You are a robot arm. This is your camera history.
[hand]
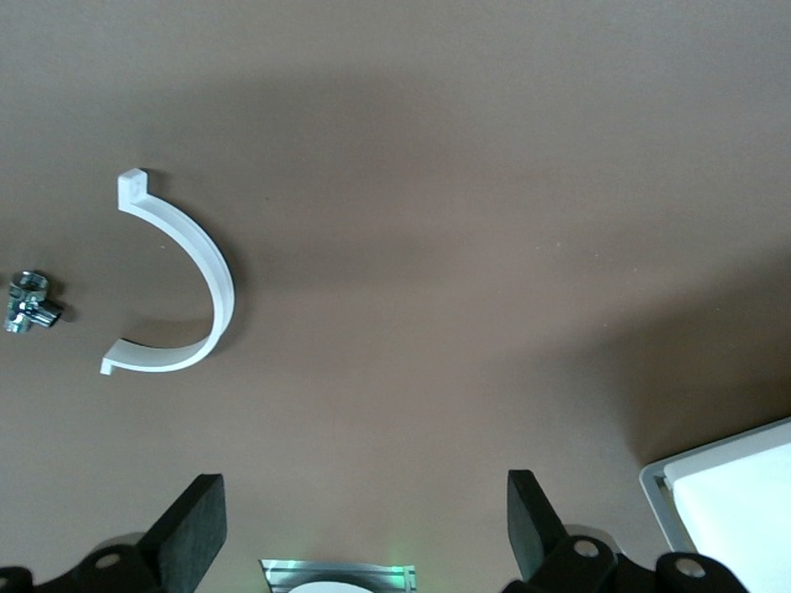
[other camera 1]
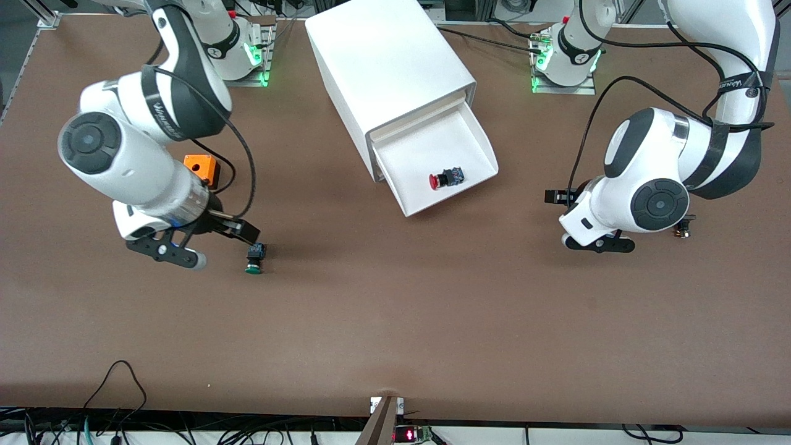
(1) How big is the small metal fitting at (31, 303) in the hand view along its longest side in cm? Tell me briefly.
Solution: Approximately 4.6 centimetres.
